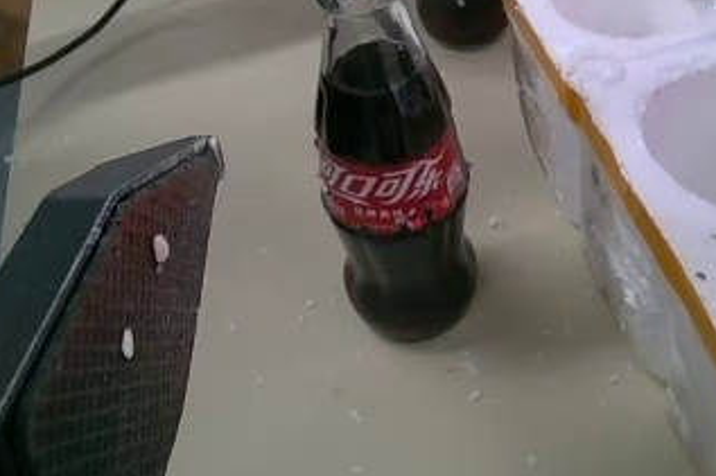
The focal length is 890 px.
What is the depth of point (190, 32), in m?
0.545
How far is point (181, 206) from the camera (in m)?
0.089
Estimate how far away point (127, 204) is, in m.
0.076
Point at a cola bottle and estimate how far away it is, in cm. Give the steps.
Location: (394, 168)
Endpoints: (318, 142), (455, 129)
Apparent span = √((455 − 318)² + (142 − 129)²) = 138 px
True span ≈ 4.8 cm
Depth = focal length × true span ÷ apparent span = 890 × 4.8 ÷ 138 = 31.0 cm
